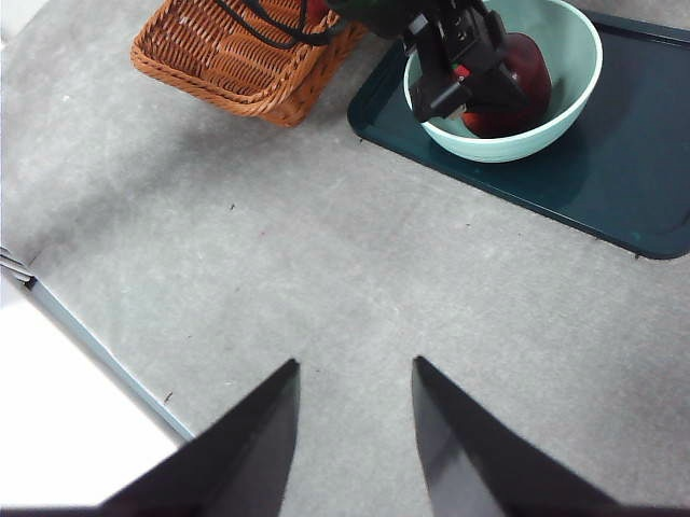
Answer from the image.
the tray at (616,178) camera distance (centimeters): 31.2
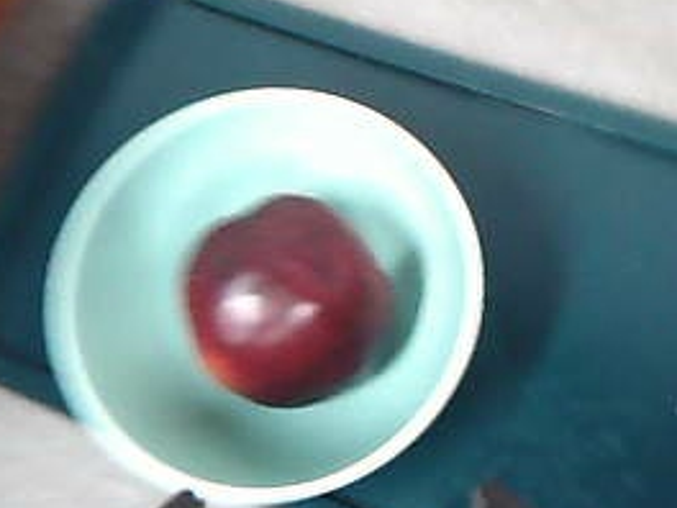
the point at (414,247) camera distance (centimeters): 35.1
